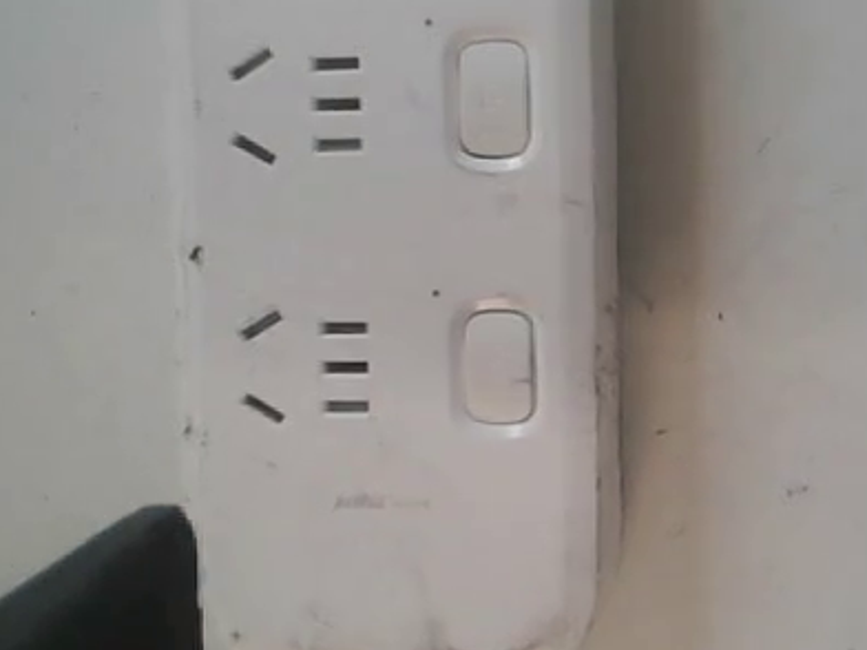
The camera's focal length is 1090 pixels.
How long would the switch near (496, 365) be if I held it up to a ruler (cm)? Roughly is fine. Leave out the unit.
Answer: 2
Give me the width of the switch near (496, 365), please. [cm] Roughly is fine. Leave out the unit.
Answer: 1
